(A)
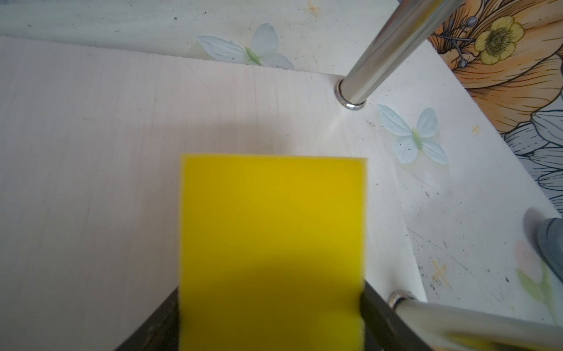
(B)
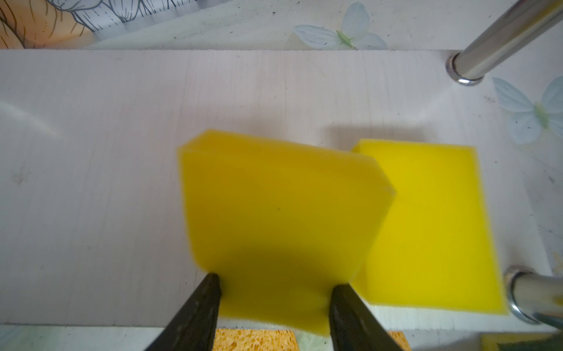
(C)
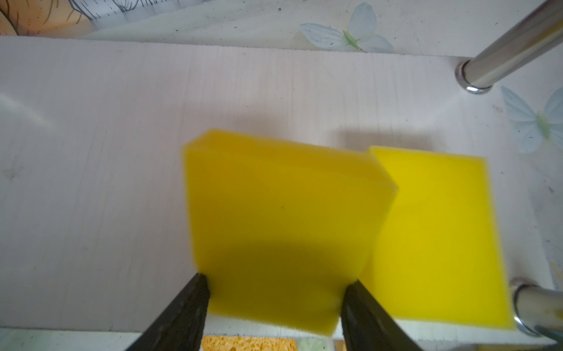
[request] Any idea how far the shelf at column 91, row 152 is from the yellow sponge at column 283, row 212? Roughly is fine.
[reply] 158 mm
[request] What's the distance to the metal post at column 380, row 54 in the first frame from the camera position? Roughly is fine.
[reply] 130 mm
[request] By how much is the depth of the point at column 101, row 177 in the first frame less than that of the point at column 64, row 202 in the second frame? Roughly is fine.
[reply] 33 mm
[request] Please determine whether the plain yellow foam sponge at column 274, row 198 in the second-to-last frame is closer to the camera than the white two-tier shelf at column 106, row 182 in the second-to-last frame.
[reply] yes
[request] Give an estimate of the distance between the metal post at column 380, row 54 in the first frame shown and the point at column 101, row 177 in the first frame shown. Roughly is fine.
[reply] 183 mm
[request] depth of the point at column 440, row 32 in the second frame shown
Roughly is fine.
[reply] 260 mm
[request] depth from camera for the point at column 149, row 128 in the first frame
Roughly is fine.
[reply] 124 mm
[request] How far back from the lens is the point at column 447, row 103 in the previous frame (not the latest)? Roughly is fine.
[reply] 160 mm
